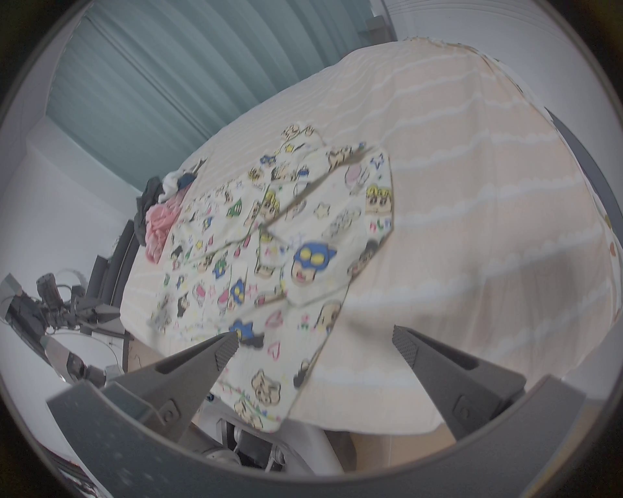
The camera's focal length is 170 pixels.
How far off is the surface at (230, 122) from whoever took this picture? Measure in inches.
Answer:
48.5 in
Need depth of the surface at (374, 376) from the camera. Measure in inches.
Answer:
4.9 in
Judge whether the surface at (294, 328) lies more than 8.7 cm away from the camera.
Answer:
Yes
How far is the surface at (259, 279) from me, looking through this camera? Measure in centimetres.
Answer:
22.6 cm
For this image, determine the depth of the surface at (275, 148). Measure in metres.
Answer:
0.399 m
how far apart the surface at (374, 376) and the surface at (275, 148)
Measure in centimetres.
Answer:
49.3 cm
